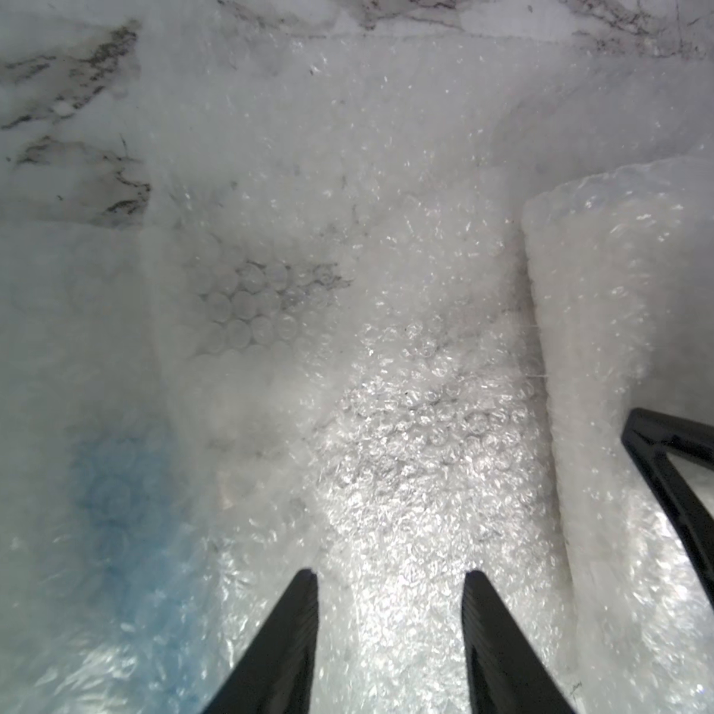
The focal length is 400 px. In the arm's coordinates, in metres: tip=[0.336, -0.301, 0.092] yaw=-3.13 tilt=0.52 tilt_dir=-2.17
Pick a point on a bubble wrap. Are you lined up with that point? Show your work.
Bubble wrap: at (626, 236)
Where the gripper would land: (325, 479)
Offset right in the image ≈ 0.101 m
Offset up in the image ≈ 0.091 m
Image right, in the arm's axes = (cos(yaw), sin(yaw)) = (cos(-3.13), sin(-3.13)) = (-1.000, -0.012)
Image up, in the arm's axes = (-sin(yaw), cos(yaw)) = (0.012, -1.000)
Move = offset right * image right + offset up * image up = 0.101 * (-1.000, -0.012) + 0.091 * (0.012, -1.000) = (-0.100, -0.092) m
Goal = tip + move = (0.336, -0.301) + (-0.100, -0.092) = (0.236, -0.393) m
Length of the move = sqrt((-0.100)^2 + (-0.092)^2) = 0.136 m
Lined up (within 0.02 m)? 0.136 >= 0.02, so no
